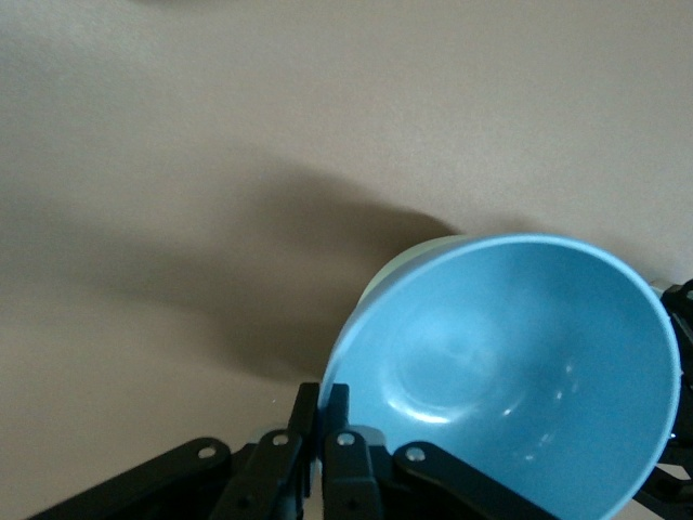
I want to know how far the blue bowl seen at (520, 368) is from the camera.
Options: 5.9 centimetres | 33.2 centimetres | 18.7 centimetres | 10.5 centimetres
18.7 centimetres
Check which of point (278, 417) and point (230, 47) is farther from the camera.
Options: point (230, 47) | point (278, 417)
point (278, 417)
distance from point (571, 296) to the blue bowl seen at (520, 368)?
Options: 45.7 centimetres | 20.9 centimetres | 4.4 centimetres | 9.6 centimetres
4.4 centimetres
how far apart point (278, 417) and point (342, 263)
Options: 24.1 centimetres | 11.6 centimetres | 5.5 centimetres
11.6 centimetres
